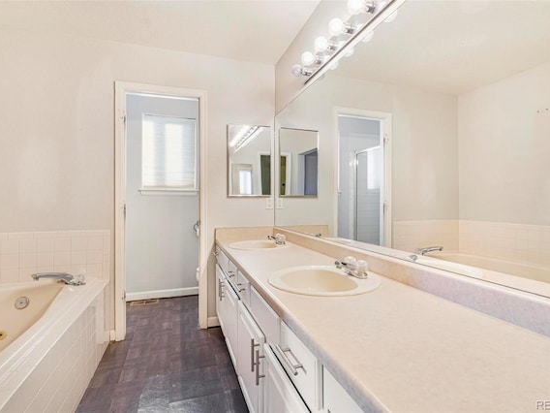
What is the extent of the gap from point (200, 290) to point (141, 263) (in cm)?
110

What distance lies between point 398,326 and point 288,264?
0.80 meters

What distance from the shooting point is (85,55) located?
2.27 meters

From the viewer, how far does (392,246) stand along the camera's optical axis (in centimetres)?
125

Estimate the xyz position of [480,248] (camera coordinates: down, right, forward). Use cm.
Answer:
(13, 66, 87)

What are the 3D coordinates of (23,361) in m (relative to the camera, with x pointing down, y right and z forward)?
(0.59, -0.96, 1.14)

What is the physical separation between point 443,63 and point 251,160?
6.06 ft

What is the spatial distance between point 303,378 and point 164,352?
1.78 metres

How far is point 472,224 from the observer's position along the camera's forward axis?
2.97ft

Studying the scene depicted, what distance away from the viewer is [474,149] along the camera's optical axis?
0.89 meters

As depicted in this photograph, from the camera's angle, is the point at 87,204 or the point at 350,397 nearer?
the point at 350,397

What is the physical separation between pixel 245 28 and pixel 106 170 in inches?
60.6

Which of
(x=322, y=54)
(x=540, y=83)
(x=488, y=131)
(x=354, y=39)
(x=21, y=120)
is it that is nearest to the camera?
(x=540, y=83)

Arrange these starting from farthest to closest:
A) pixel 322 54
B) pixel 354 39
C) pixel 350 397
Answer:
pixel 322 54, pixel 354 39, pixel 350 397

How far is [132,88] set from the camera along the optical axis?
7.73ft

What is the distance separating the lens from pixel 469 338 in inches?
25.0

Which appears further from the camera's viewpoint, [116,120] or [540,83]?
[116,120]

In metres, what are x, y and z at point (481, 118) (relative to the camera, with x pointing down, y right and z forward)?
(-0.28, 0.65, 0.86)

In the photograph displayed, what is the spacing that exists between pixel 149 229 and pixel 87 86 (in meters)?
1.56

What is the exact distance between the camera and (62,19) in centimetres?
206

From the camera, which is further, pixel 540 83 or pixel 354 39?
pixel 354 39

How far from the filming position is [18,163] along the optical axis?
7.11ft

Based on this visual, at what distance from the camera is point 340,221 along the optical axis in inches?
67.5
